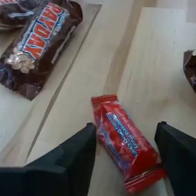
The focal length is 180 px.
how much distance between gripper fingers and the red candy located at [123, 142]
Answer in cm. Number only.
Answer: 1.5
